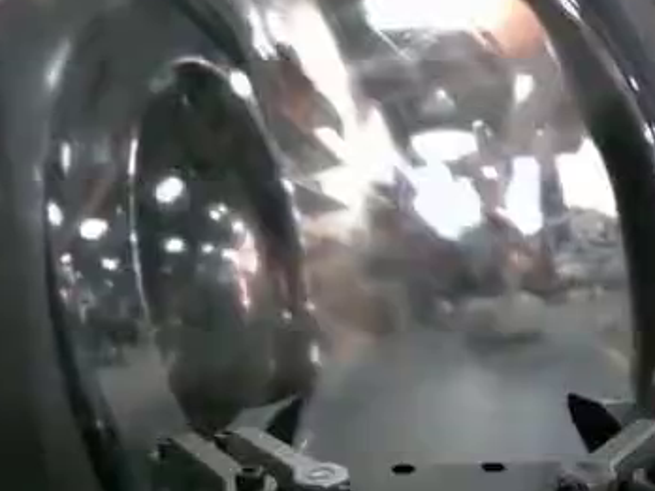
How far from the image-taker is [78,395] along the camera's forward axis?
0.389 meters

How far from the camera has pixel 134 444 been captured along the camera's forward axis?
0.425 metres

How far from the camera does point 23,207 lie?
378 mm

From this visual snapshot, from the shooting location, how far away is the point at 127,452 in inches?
16.33

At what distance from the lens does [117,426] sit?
41.7 centimetres
